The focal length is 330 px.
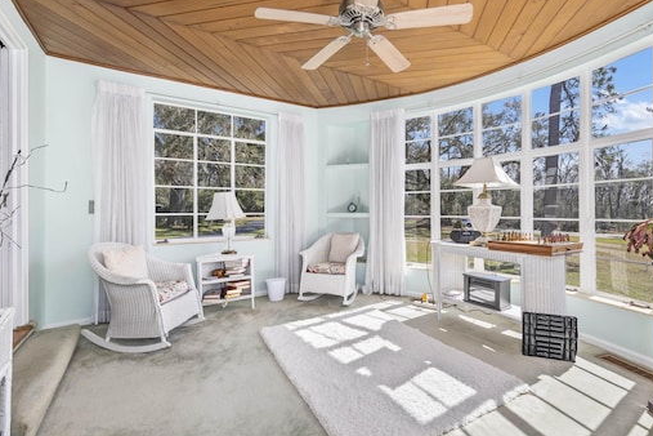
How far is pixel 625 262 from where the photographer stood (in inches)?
101

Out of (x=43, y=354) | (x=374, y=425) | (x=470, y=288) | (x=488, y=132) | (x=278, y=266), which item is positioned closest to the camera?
(x=374, y=425)

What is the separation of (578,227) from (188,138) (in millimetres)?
4291

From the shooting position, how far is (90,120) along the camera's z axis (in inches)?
132

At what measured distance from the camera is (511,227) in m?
3.44

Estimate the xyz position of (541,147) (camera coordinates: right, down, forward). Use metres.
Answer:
(2.18, -0.71, 3.18)

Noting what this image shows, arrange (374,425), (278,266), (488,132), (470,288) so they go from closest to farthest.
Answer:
1. (374,425)
2. (470,288)
3. (488,132)
4. (278,266)

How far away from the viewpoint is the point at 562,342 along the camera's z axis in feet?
7.85

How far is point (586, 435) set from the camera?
5.40ft

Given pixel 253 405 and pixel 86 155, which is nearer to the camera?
pixel 253 405

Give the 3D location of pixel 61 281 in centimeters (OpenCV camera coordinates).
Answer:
(-255, 61, 329)

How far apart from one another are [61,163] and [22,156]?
685 mm

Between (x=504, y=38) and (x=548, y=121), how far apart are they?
995mm

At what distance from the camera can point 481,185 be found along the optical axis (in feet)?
10.3

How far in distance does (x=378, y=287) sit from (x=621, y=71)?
328cm

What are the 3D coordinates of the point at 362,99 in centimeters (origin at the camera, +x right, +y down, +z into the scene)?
(52, -165, 448)

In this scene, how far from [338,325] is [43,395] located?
212cm

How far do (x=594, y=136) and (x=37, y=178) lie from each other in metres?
4.93

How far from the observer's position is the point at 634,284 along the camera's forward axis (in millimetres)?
2524

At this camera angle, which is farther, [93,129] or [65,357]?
[93,129]

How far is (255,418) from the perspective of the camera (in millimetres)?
1866

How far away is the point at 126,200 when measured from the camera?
11.4ft
